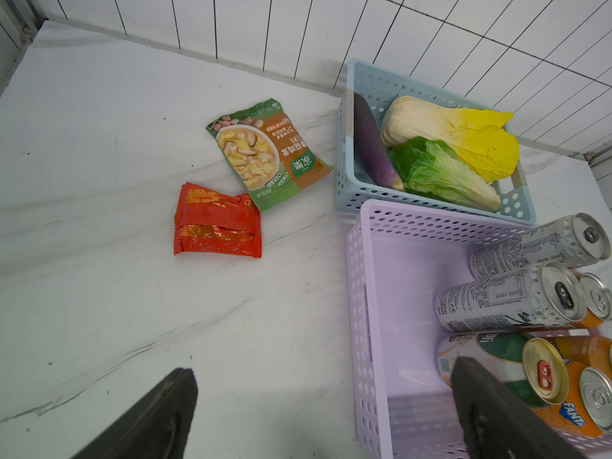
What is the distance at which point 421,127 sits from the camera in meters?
0.383

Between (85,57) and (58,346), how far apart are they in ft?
1.128

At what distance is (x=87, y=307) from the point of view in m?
0.253

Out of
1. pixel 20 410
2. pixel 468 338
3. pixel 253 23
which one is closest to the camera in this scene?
pixel 20 410

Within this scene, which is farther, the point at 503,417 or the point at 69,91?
the point at 69,91

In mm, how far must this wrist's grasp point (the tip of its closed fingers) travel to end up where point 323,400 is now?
229

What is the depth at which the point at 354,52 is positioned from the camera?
42.7cm

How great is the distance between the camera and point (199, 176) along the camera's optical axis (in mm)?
333

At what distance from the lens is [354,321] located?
1.005ft

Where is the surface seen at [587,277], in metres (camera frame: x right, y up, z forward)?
(0.332, -0.053, 0.304)

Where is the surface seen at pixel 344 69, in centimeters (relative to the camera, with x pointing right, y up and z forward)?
(6.6, 26.0, 44.7)

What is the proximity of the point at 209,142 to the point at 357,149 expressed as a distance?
0.209 meters

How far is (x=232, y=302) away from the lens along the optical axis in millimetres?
293

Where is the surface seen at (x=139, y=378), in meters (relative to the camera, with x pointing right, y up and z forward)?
(-0.160, -0.134, 0.246)

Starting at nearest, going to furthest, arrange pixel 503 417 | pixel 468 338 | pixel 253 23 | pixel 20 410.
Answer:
pixel 503 417
pixel 20 410
pixel 468 338
pixel 253 23

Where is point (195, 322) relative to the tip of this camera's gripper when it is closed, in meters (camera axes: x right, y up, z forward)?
(-0.118, -0.043, 0.180)

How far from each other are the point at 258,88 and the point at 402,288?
0.361m

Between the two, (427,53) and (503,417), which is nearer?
(503,417)

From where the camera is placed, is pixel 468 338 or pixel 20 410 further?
pixel 468 338

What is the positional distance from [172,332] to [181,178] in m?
0.172

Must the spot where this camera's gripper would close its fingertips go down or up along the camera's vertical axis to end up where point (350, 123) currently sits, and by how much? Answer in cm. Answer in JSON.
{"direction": "up", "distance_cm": 17.8}

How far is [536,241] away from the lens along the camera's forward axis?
0.311 meters

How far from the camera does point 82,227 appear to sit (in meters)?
0.275

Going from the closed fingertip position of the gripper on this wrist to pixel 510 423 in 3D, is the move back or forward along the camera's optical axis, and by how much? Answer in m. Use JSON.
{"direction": "back", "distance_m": 0.024}

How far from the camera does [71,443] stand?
218 millimetres

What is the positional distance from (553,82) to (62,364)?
0.829 metres

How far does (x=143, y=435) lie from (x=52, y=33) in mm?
507
